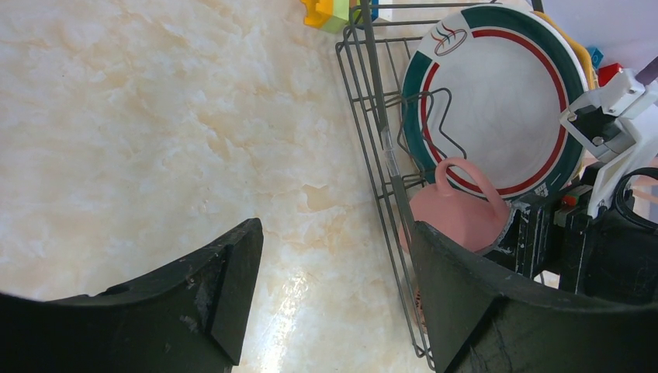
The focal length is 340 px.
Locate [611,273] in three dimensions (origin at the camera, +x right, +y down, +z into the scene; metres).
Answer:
(0.164, 0.052, 0.196)

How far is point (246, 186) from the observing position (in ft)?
1.066

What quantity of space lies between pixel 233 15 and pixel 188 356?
333 mm

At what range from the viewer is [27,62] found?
25.2 cm

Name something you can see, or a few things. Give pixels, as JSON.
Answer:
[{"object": "dish rack", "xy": [385, 148]}]

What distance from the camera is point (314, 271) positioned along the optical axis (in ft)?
1.161

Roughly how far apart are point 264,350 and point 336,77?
0.296m

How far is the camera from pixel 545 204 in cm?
19.9

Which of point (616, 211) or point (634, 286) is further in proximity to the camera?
point (616, 211)

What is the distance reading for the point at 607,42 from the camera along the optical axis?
632 millimetres

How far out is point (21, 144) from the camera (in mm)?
248

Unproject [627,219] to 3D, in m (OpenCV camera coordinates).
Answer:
(0.181, 0.020, 0.205)

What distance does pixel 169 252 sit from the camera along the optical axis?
11.43 inches

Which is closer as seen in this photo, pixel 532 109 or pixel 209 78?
pixel 532 109

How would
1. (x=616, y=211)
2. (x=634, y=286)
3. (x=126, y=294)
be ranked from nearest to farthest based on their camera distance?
(x=126, y=294) → (x=634, y=286) → (x=616, y=211)

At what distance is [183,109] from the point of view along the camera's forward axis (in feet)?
0.992

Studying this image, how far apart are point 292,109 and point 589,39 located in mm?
637

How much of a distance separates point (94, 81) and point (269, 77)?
15.1 cm
